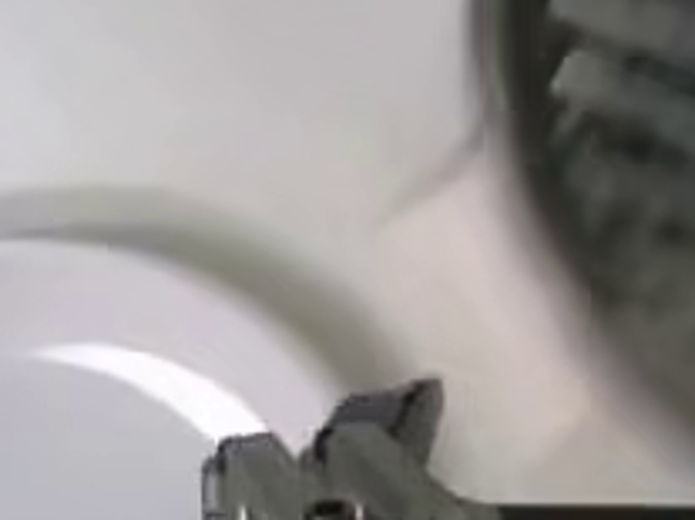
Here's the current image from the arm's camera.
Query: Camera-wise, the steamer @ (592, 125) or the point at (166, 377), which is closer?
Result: the steamer @ (592, 125)
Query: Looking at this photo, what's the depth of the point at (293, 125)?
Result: 19.3 in
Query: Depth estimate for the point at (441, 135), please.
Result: 19.1 in
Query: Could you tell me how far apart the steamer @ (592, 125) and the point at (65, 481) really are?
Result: 11.1 in
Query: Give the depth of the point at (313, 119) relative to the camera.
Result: 19.3 in
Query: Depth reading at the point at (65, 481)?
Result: 19.9 in
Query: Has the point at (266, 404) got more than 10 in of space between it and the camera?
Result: yes
